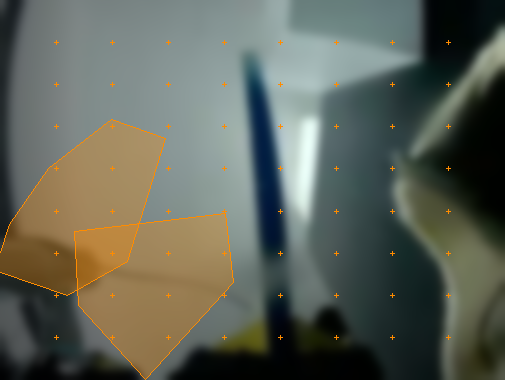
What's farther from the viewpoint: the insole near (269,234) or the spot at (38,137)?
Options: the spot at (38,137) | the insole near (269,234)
the spot at (38,137)
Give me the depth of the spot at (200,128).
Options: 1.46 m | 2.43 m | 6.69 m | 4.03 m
1.46 m
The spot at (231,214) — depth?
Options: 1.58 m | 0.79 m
1.58 m
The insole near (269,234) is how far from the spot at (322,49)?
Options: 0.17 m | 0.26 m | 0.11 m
0.26 m
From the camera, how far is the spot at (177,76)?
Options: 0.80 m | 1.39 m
1.39 m
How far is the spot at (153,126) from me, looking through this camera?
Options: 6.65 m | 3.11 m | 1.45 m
1.45 m
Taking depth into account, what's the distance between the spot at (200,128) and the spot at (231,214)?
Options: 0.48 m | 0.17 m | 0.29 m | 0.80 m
0.48 m
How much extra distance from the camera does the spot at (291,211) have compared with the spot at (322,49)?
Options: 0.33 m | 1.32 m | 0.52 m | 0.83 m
1.32 m
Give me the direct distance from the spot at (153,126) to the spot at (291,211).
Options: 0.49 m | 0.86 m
0.86 m
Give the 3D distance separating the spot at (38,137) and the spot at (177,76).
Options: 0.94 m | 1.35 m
0.94 m
